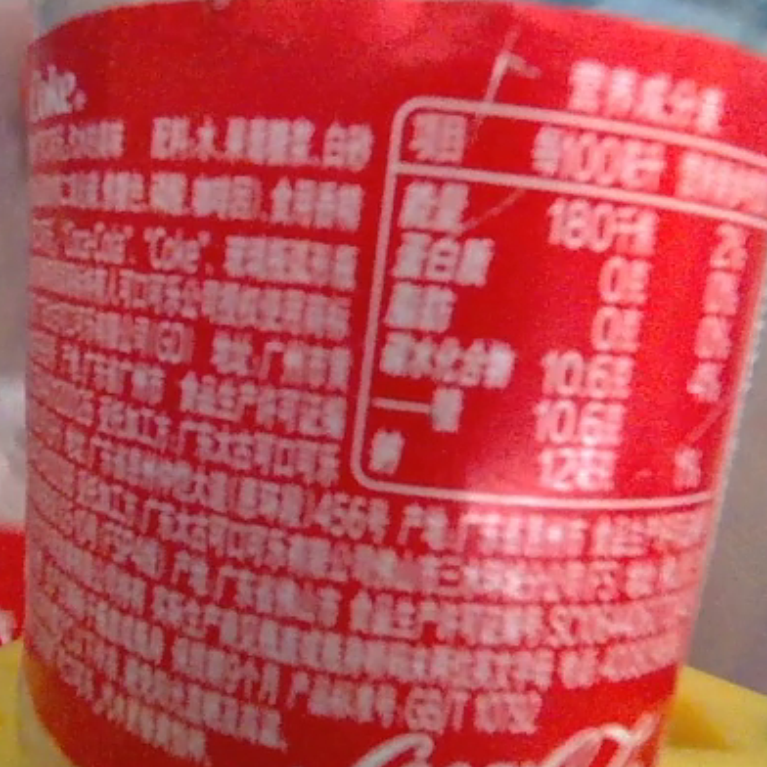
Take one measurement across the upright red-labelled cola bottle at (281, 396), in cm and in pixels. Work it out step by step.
Real span ≈ 5.2 cm
Edges: (29, 339), (718, 497)
Span in pixels = √((718 - 29)² + (497 - 339)²) = 707 px
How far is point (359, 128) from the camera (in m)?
0.04
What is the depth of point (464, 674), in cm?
4.7
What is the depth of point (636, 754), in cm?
5.3
